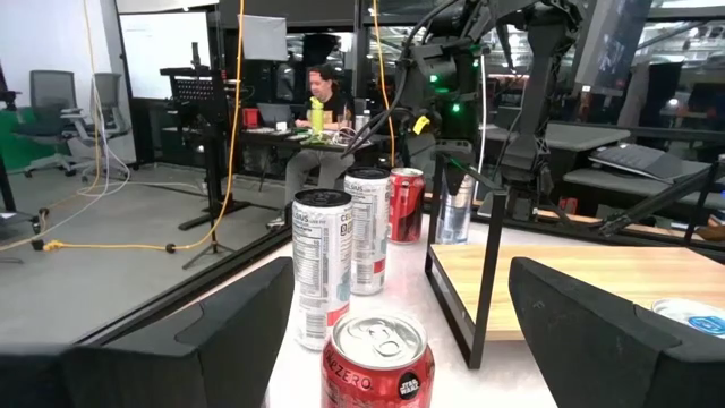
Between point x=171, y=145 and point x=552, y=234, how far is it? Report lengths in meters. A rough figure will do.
Around 4.83 meters
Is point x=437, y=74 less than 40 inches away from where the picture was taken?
Yes
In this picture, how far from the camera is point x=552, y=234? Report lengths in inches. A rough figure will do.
Around 28 inches
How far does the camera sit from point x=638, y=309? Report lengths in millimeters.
Around 71 millimeters
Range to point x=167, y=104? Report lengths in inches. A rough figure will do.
Around 169 inches
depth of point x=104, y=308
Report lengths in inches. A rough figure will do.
Around 74 inches
